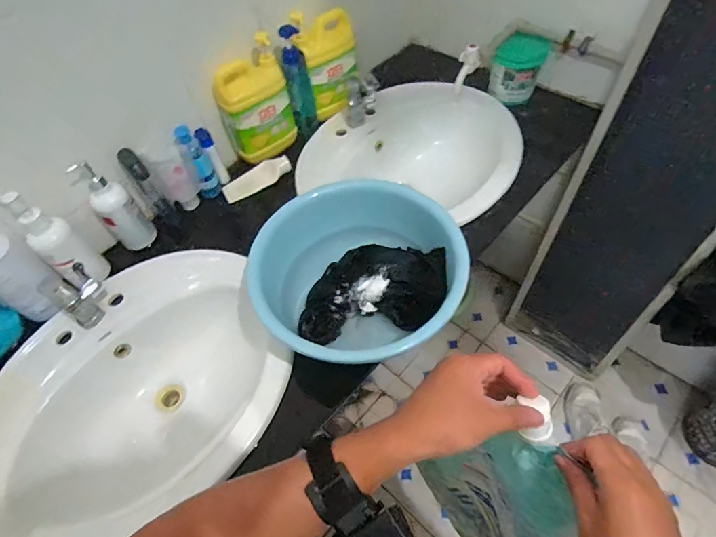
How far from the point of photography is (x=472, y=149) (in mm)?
1032

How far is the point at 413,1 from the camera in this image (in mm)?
1091

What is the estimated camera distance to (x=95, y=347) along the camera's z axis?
28.76 inches

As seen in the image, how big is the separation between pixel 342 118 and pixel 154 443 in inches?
31.01

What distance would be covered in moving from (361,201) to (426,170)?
1.312 feet

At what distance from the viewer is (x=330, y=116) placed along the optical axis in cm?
98.7

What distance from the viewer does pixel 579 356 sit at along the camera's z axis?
134.4 cm

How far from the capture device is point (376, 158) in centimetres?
100.5

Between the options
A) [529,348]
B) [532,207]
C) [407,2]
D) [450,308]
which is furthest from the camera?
[529,348]

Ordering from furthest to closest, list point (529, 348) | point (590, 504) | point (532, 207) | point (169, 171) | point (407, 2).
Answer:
point (529, 348)
point (532, 207)
point (407, 2)
point (169, 171)
point (590, 504)

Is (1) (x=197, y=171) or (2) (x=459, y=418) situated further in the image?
(1) (x=197, y=171)

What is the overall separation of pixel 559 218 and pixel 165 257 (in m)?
0.978

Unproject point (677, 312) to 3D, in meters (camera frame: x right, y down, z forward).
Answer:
(0.776, 0.106, 1.010)

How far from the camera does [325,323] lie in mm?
675

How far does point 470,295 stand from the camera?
1386 mm

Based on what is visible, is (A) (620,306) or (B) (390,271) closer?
(B) (390,271)

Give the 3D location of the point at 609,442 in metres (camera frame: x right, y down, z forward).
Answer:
(0.212, 0.146, 0.350)

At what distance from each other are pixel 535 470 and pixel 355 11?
1.082 metres

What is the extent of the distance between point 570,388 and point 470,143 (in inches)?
33.86

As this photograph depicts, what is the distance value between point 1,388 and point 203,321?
32.2cm

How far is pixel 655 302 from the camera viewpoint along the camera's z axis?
1.062 m

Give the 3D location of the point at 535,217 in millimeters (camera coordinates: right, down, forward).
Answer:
(552, -157, 1291)
